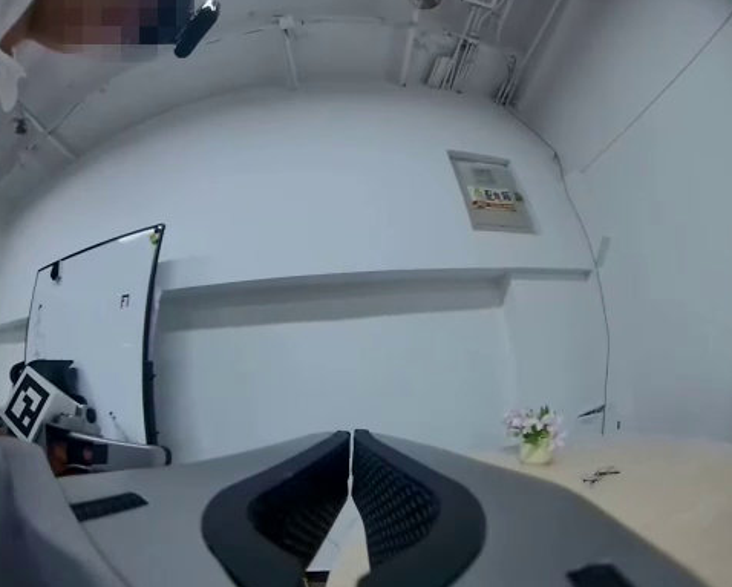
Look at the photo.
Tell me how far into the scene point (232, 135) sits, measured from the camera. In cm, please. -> around 117.3 cm
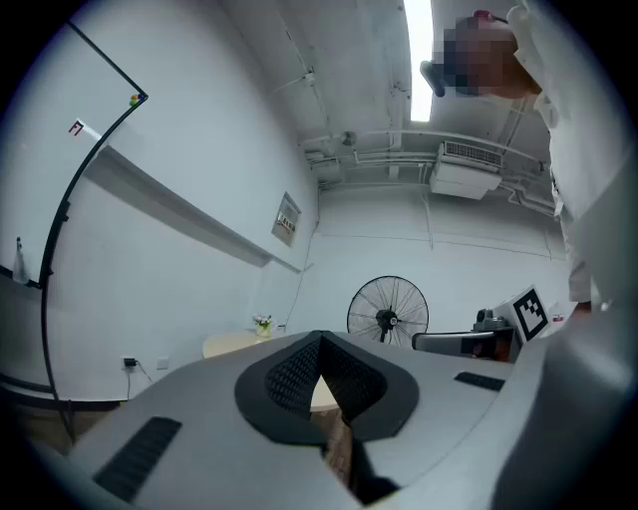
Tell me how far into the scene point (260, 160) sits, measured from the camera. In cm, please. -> around 120.9 cm
